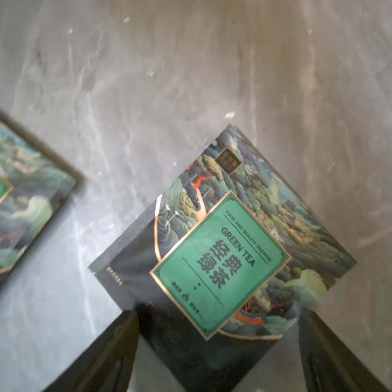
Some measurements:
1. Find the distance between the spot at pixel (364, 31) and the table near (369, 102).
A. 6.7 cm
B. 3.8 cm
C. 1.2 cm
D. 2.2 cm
B
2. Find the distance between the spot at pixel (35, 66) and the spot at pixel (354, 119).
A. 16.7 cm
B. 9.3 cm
A
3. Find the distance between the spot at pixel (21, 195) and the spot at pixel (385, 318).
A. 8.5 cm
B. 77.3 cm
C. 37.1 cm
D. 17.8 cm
D
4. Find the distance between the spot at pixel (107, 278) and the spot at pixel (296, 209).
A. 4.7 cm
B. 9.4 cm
B
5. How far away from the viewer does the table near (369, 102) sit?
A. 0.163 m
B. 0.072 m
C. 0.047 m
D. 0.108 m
D
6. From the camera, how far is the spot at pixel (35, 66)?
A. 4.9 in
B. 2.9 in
A
